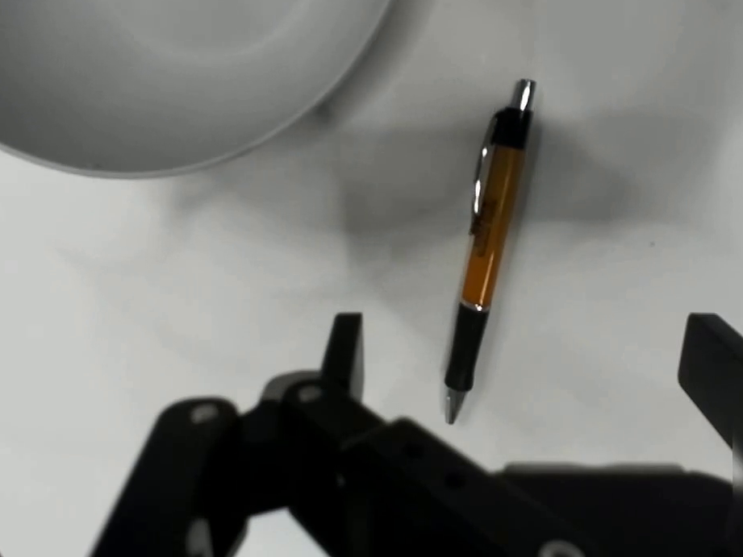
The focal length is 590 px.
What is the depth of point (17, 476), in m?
0.277
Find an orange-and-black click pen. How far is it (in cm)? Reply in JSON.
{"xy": [490, 247], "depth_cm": 22.8}
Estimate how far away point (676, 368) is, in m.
0.242
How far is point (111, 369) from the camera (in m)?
0.262
